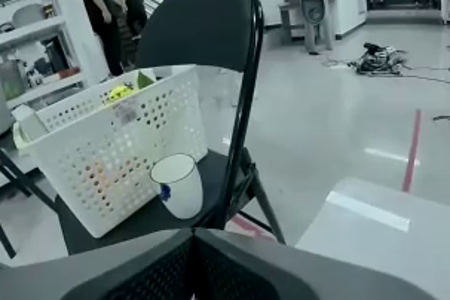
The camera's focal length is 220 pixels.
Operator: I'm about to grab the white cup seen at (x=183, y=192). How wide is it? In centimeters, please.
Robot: 6.6 cm.
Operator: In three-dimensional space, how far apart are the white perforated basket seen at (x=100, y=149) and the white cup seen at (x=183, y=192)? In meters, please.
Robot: 0.145 m.
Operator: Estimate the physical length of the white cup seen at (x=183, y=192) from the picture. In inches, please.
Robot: 4.3 in.
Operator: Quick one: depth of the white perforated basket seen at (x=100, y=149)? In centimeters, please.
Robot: 33.2 cm.
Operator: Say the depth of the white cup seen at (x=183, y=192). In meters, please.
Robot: 0.331 m.
